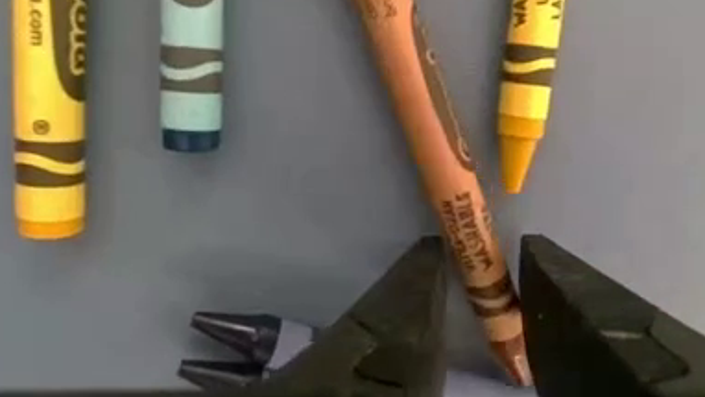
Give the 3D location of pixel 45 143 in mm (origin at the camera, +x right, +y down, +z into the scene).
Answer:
(-40, -7, 83)

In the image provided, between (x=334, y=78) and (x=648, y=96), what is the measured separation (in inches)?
2.25

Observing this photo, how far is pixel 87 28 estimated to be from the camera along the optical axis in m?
0.086

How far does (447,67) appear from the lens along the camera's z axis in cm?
9.6

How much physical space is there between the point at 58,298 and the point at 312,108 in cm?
4.7

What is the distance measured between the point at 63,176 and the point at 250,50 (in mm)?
31

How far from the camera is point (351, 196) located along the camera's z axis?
9.9 cm

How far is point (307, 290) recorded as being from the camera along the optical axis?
0.101 m

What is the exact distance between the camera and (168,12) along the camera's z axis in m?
0.082

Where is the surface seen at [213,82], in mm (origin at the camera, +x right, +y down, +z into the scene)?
(-19, -16, 85)

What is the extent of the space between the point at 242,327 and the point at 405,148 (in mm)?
38

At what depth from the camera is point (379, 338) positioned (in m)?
0.069

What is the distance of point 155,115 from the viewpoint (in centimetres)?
9.0

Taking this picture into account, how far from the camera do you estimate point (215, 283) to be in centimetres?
9.8

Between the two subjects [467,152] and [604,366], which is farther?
[467,152]

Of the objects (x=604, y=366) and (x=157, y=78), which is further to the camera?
(x=157, y=78)
